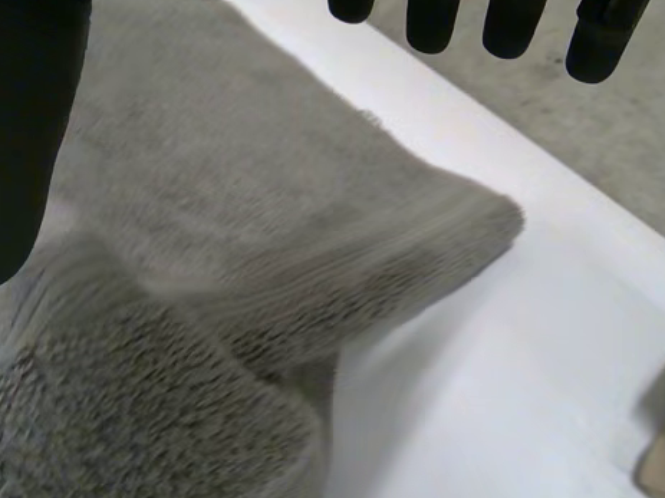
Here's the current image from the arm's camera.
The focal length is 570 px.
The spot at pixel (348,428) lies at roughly 21.3 centimetres from the camera.
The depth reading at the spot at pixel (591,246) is 43.4 centimetres.
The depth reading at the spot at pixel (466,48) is 59.9 centimetres.
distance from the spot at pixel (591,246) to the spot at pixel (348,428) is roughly 30.2 centimetres
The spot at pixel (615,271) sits 41.8 centimetres from the camera.
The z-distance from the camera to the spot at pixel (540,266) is 36.8 centimetres.
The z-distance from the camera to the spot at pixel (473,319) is 29.2 centimetres.
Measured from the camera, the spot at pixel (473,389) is 25.4 centimetres away.
